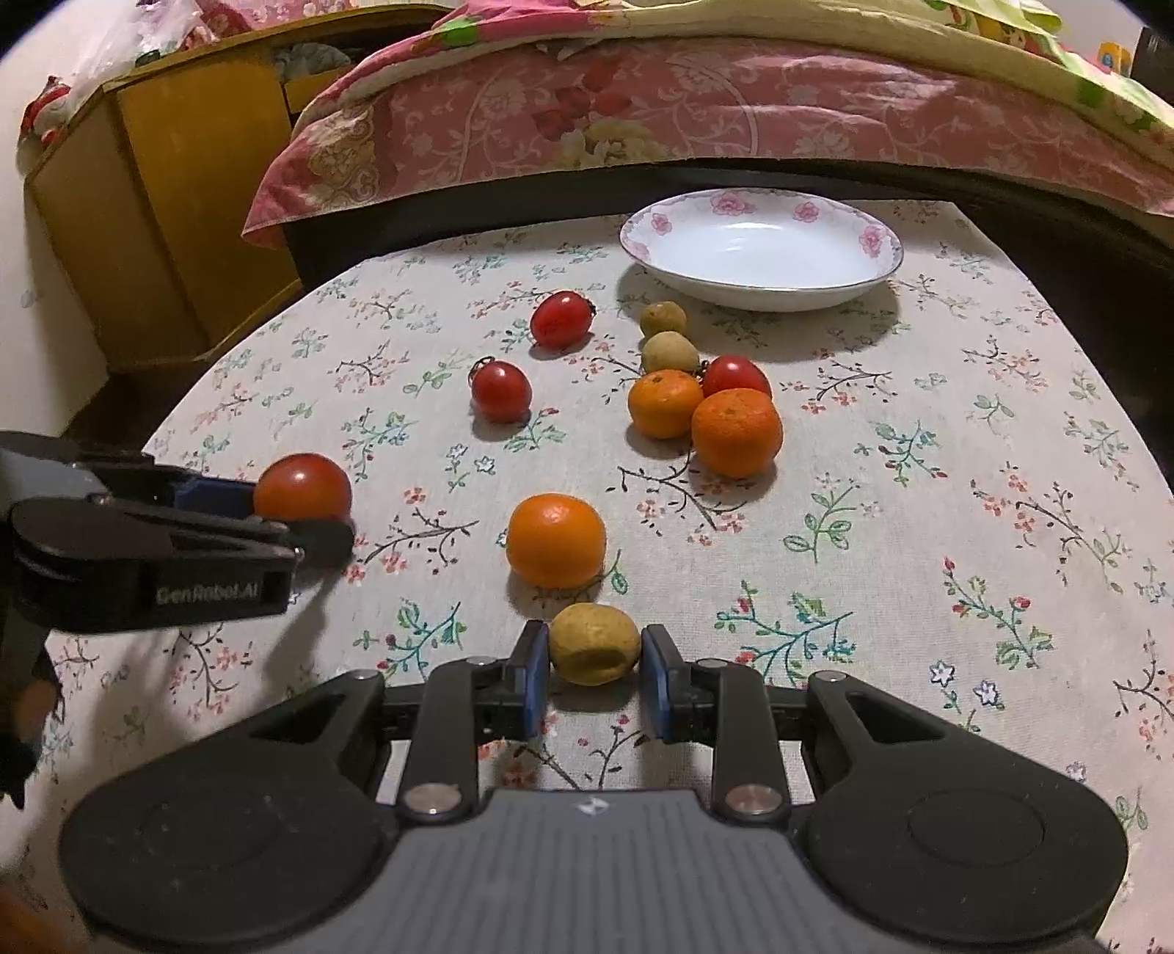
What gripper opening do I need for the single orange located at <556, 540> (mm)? 34 millimeters.
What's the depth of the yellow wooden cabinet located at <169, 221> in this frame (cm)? 59.4 centimeters.
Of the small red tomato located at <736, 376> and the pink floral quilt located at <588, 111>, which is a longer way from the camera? The pink floral quilt.
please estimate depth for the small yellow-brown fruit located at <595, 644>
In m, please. 0.140 meters.
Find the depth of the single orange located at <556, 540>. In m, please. 0.180 meters.
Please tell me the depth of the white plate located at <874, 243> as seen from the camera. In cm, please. 30.3 centimeters.
